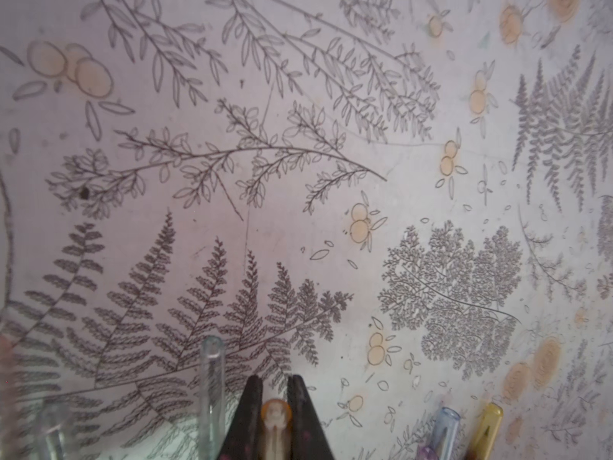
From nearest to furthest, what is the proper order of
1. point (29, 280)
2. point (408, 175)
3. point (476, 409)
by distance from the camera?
point (29, 280) < point (408, 175) < point (476, 409)

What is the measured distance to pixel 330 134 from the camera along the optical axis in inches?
4.16

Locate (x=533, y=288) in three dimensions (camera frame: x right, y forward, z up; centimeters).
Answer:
(15.4, 19.5, -3.8)

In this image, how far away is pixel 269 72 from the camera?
91mm

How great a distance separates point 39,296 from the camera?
0.210 feet

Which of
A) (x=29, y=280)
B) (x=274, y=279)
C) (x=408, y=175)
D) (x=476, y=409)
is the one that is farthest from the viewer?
(x=476, y=409)

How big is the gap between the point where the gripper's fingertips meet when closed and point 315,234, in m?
0.055

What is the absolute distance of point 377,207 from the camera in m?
0.121

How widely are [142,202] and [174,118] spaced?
0.027m

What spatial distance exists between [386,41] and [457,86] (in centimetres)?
4.7

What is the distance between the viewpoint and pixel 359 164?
0.114m

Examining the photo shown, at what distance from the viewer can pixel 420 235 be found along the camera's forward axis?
136mm

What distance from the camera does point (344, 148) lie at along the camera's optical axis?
0.110m

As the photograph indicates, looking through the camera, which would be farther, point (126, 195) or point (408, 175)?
point (408, 175)

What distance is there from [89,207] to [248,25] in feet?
0.245

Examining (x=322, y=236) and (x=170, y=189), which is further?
(x=322, y=236)

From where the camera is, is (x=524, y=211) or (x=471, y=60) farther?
(x=524, y=211)

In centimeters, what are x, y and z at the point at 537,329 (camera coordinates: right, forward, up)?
(16.5, 20.4, -6.8)

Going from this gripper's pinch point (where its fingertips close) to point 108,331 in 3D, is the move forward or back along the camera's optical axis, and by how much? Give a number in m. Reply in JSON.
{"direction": "back", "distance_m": 0.020}

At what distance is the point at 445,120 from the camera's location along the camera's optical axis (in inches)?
5.37

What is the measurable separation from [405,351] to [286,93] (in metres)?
0.129

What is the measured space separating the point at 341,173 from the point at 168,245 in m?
0.072

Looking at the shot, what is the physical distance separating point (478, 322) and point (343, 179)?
12.9cm

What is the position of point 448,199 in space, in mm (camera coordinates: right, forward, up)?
(73, 143, 15)

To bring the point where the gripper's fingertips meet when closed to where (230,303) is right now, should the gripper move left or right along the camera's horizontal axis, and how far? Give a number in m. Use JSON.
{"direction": "left", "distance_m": 0.017}

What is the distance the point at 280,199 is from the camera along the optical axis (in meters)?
0.098

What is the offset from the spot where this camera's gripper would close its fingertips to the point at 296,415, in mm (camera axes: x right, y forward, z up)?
(8, -21, 4)
